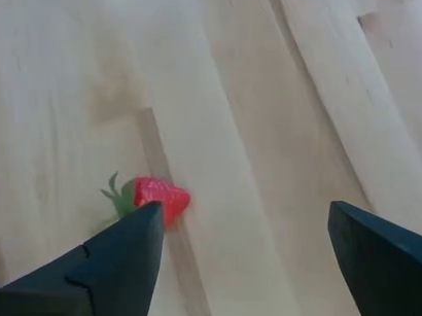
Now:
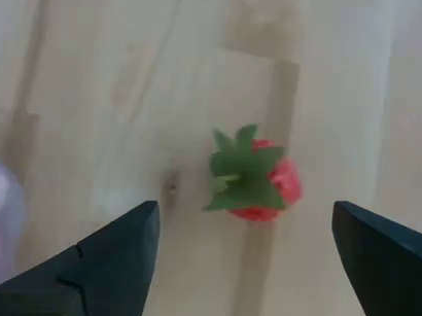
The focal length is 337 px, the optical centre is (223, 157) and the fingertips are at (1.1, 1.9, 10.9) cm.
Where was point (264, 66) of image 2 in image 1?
[128, 123]
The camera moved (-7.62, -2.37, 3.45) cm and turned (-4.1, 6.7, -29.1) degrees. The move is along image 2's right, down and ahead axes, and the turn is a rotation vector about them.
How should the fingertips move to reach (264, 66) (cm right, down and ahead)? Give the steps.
Same point in image 1: (128, 123)
Lens distortion: small
With the camera's turn undone = (128, 123) rotated by (4.1, -6.7, 29.1) degrees = (121, 43)
Shift in x = 121 - 264 = -143 px
Pixels from centre = 121 - 223 = -102 px
Depth = (focal length · move right - pixels from centre · move ahead) / shift = (337 · (-7.62) - (-102) · 3.45) / (-143) = (-2567.94 - (-351.9)) / (-143) = -2216.04 / (-143) = 15.5 cm
Right of the camera = (x - centre x) · depth / focal length = (264 - 223) · 15.5 / 337 = 1.9 cm
Down from the camera = (y - centre y) · depth / focal length = (66 - 157) · 15.5 / 337 = -4.2 cm
Offset = (right, down, depth) - fingertips = (1.9, -4.2, 15.5) - (1.1, 1.9, 10.9) = (0.8, -6.1, 4.6) cm
Would the fingertips close on that exact spot? no
